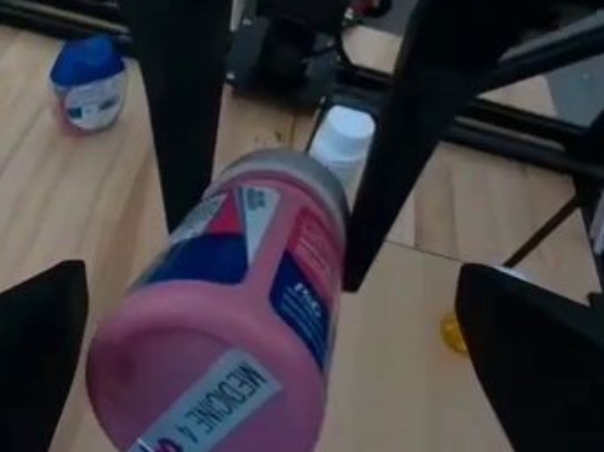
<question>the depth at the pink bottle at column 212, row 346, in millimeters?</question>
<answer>Approximately 82 mm.</answer>
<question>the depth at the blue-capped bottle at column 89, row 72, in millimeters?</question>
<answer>Approximately 524 mm.</answer>
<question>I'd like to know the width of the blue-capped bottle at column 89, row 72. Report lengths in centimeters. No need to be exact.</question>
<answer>I'd estimate 7 cm.</answer>
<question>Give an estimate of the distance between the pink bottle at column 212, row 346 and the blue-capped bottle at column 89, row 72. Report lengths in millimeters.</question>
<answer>roughly 477 mm</answer>
